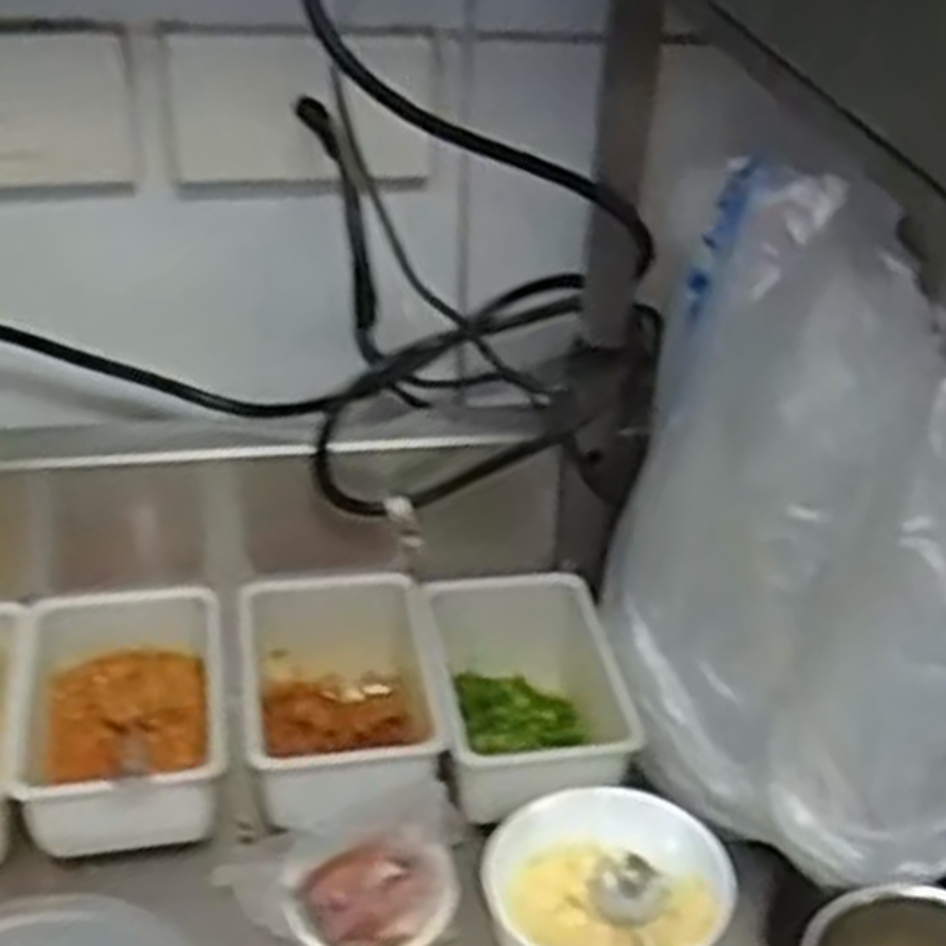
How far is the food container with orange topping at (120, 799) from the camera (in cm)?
68.7
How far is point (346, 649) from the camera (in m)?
0.680
